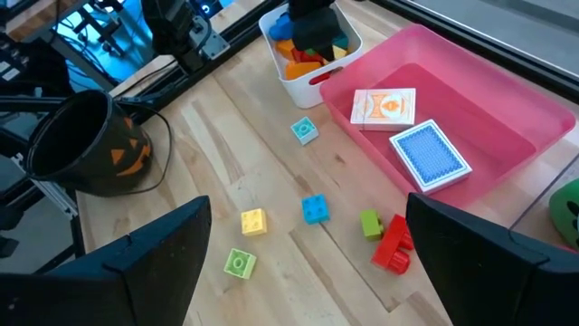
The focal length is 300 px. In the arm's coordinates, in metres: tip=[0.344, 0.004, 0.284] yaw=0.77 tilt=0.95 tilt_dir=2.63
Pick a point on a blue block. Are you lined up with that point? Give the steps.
Blue block: pixel (316, 208)
Spot straight below the gripper: (390, 295)
Offset right in the image ≈ -0.077 m
Offset up in the image ≈ 0.110 m
Image right, in the arm's axes = (cos(yaw), sin(yaw)) = (cos(0.77), sin(0.77)) = (0.718, 0.696)
Image up, in the arm's axes = (-sin(yaw), cos(yaw)) = (-0.696, 0.718)
Move = offset right × image right + offset up × image up = -0.077 × (0.718, 0.696) + 0.110 × (-0.696, 0.718) = (-0.132, 0.025) m
Target = tip + move = (0.344, 0.004) + (-0.132, 0.025) = (0.212, 0.029) m
Distance to move = √((-0.132)² + 0.025²) = 0.134 m
Lined up (within 0.02 m)? 0.134 ≥ 0.02, so no
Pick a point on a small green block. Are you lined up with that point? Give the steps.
Small green block: pixel (370, 223)
Spot straight below the gripper: (390, 295)
Offset right in the image ≈ -0.008 m
Offset up in the image ≈ 0.078 m
Image right, in the arm's axes = (cos(yaw), sin(yaw)) = (cos(0.77), sin(0.77)) = (0.718, 0.696)
Image up, in the arm's axes = (-sin(yaw), cos(yaw)) = (-0.696, 0.718)
Move = offset right × image right + offset up × image up = -0.008 × (0.718, 0.696) + 0.078 × (-0.696, 0.718) = (-0.060, 0.050) m
Target = tip + move = (0.344, 0.004) + (-0.060, 0.050) = (0.284, 0.054) m
Distance to move = √((-0.060)² + 0.050²) = 0.078 m
Lined up (within 0.02 m)? 0.078 ≥ 0.02, so no
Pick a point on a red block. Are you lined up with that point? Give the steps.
Red block: pixel (393, 246)
Spot straight below the gripper: (390, 295)
Offset right in the image ≈ 0.015 m
Offset up in the image ≈ 0.048 m
Image right, in the arm's axes = (cos(yaw), sin(yaw)) = (cos(0.77), sin(0.77)) = (0.718, 0.696)
Image up, in the arm's axes = (-sin(yaw), cos(yaw)) = (-0.696, 0.718)
Move = offset right × image right + offset up × image up = 0.015 × (0.718, 0.696) + 0.048 × (-0.696, 0.718) = (-0.023, 0.045) m
Target = tip + move = (0.344, 0.004) + (-0.023, 0.045) = (0.321, 0.049) m
Distance to move = √((-0.023)² + 0.045²) = 0.051 m
Lined up (within 0.02 m)? 0.051 ≥ 0.02, so no
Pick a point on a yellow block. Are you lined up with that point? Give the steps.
Yellow block: pixel (254, 222)
Spot straight below the gripper: (390, 295)
Offset right in the image ≈ -0.168 m
Offset up in the image ≈ 0.100 m
Image right, in the arm's axes = (cos(yaw), sin(yaw)) = (cos(0.77), sin(0.77)) = (0.718, 0.696)
Image up, in the arm's axes = (-sin(yaw), cos(yaw)) = (-0.696, 0.718)
Move = offset right × image right + offset up × image up = -0.168 × (0.718, 0.696) + 0.100 × (-0.696, 0.718) = (-0.190, -0.045) m
Target = tip + move = (0.344, 0.004) + (-0.190, -0.045) = (0.154, -0.041) m
Distance to move = √((-0.190)² + (-0.045)²) = 0.195 m
Lined up (within 0.02 m)? 0.195 ≥ 0.02, so no
